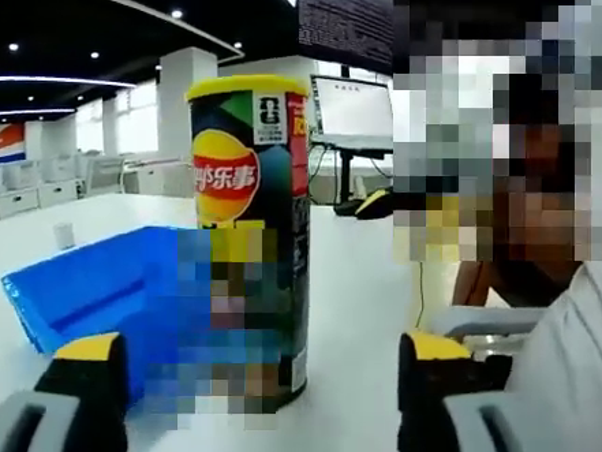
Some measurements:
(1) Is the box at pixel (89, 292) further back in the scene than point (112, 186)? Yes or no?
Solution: No
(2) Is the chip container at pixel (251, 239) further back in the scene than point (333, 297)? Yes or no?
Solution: No
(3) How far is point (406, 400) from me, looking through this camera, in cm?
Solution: About 8.6 centimeters from the camera.
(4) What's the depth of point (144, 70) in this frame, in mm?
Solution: I'd estimate 4458 millimeters.
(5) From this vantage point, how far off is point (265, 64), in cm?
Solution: It's roughly 469.3 centimeters from the lens.
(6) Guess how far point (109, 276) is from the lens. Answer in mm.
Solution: About 288 millimeters.
